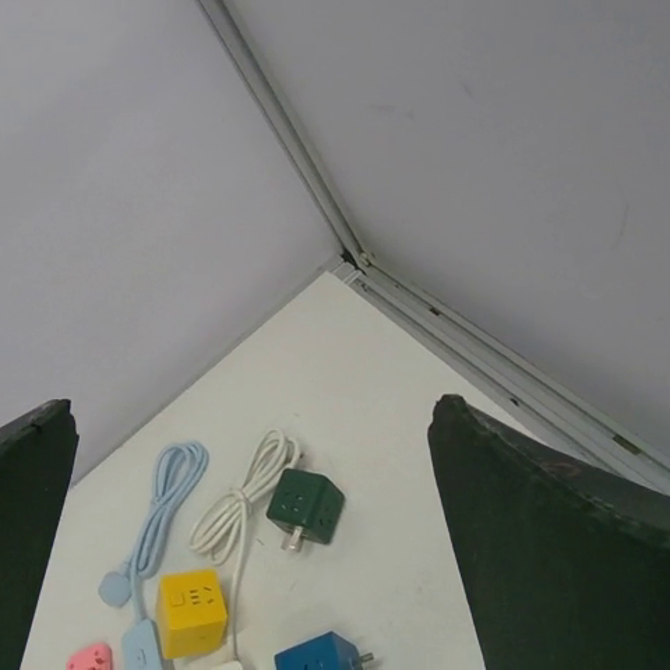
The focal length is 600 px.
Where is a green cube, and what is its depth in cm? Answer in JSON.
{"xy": [306, 503], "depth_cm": 61.7}
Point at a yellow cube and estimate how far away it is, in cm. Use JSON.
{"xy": [191, 607], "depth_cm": 59.2}
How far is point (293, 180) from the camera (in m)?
0.823
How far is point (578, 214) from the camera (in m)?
0.431
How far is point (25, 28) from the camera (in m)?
0.607
